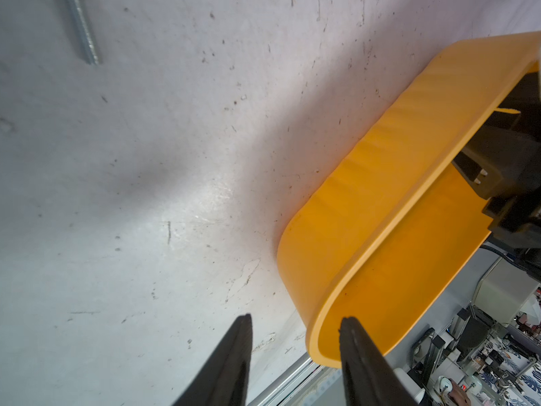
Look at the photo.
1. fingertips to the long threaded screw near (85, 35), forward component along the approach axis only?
Roughly 26 millimeters.
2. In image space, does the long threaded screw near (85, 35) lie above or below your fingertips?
Above.
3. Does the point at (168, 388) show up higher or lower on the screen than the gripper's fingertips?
Lower.
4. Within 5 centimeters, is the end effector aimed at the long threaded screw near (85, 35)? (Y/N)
N.
